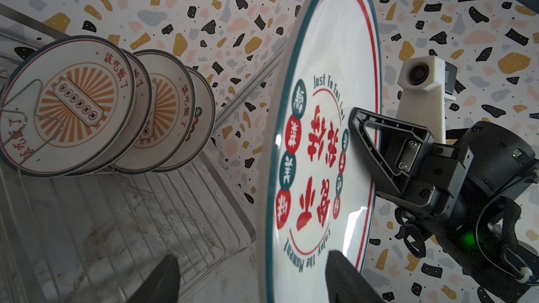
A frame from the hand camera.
What lateral offset separates the plate at x=66, y=84 from the gripper's fingertips?
left by 23.4 cm
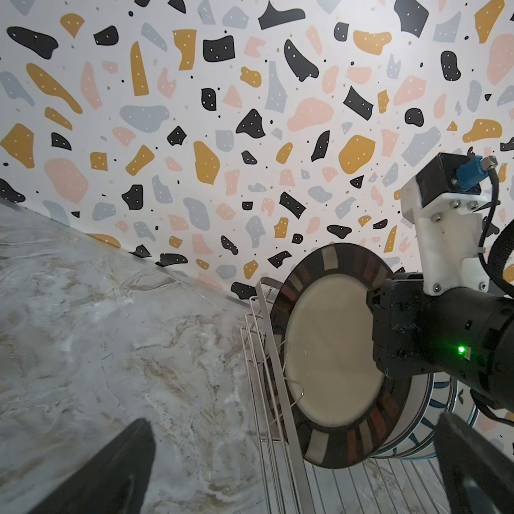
What lateral offset separates the plate at x=348, y=407 from the gripper's fingertips?
right by 5.7 cm
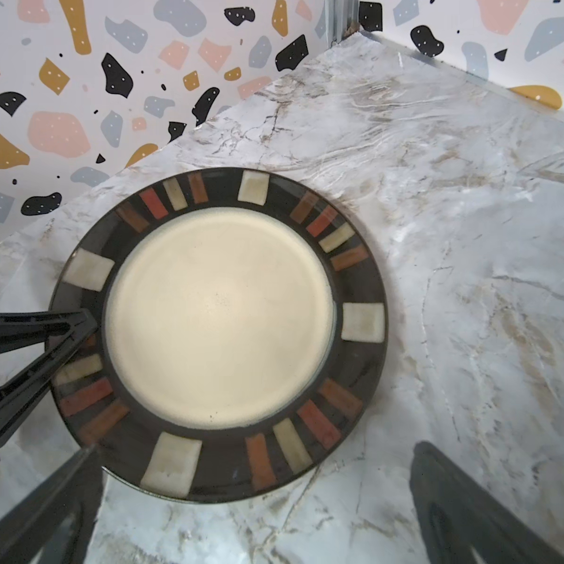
What lateral offset separates the round black-striped ceramic plate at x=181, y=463 from the gripper's fingertips?
left by 4.3 cm
